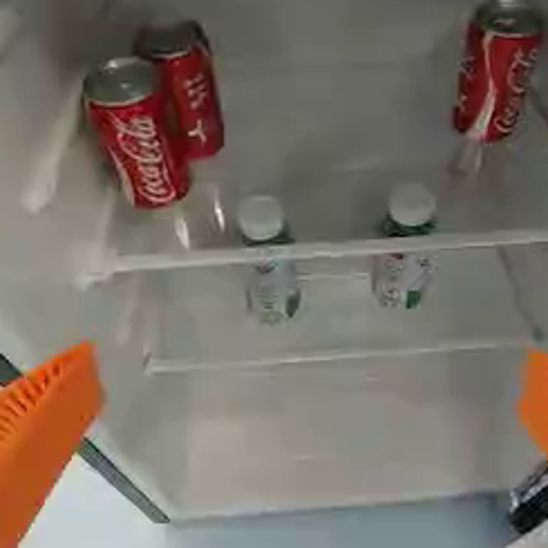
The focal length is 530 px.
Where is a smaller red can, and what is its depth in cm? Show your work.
Location: (177, 50)
Endpoints: (163, 28), (221, 149)
Size in pixels = sqrt((221 - 163)^2 + (149 - 28)^2) = 134 px
Real size ≈ 10.4 cm
Depth = focal length * real size / size in pixels = 530 * 10.4 / 134 = 41.1 cm
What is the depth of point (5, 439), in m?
0.131
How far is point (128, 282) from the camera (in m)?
0.486
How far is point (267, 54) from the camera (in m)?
0.566
